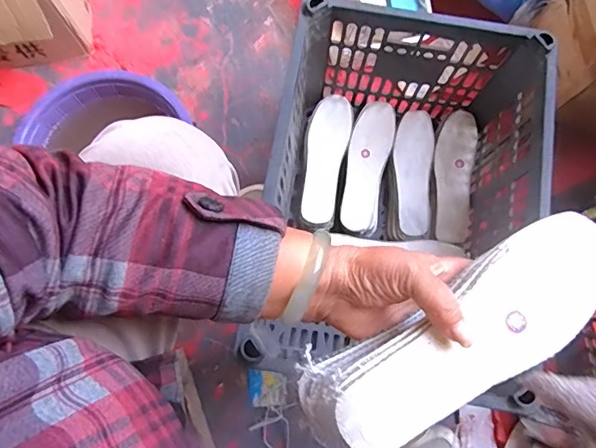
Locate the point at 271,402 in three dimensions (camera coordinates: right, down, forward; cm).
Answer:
(-4.3, 29.2, 77.2)

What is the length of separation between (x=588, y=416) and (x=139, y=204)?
11.73 inches

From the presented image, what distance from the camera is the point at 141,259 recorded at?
30.2 centimetres

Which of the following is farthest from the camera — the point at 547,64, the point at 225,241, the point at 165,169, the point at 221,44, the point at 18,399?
the point at 221,44

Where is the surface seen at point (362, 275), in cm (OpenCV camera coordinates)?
(4.4, 3.5, 31.9)

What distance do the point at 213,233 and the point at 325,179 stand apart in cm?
51.2

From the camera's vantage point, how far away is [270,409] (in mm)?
769

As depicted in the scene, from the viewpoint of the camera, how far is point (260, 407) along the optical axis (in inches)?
30.41

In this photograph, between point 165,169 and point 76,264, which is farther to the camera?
point 165,169

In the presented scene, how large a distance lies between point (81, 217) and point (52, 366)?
90mm

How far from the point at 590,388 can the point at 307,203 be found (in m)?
0.545

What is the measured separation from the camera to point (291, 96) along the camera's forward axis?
0.606 m

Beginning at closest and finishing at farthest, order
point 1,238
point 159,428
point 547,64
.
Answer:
point 1,238
point 159,428
point 547,64

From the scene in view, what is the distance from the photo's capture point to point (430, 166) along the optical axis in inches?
32.45

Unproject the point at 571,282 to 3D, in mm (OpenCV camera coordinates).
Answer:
(194, 42, 334)

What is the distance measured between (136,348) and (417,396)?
0.255m

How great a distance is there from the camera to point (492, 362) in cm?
31.8

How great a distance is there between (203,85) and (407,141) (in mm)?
406

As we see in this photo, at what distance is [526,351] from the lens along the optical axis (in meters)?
0.323

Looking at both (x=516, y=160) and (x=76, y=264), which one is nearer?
(x=76, y=264)

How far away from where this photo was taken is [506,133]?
28.45 inches

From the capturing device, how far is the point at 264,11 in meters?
0.951

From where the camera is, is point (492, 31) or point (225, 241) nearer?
point (225, 241)
